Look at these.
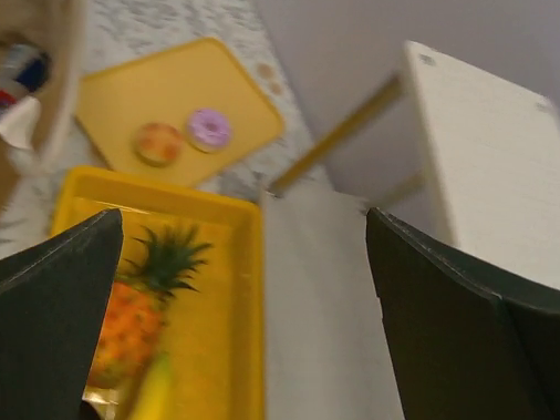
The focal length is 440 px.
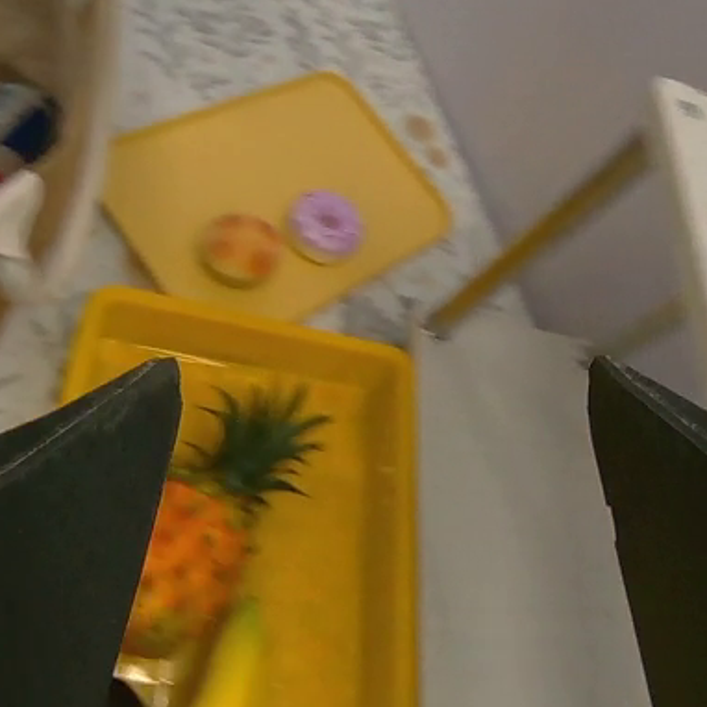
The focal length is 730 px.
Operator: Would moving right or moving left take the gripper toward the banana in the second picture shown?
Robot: left
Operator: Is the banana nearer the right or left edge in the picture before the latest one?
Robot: left
